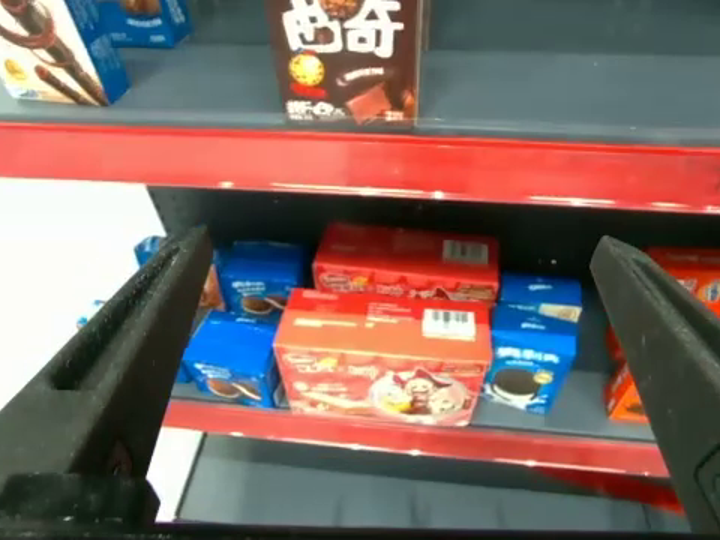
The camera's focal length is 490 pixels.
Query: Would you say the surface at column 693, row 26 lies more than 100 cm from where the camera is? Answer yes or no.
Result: no
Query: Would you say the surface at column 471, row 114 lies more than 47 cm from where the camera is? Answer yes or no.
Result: no
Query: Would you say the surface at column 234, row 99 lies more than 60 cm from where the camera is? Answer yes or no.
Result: no
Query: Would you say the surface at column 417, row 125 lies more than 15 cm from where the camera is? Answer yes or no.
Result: yes
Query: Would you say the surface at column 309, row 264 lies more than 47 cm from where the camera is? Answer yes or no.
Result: yes
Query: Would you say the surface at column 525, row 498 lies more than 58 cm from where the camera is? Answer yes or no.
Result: yes
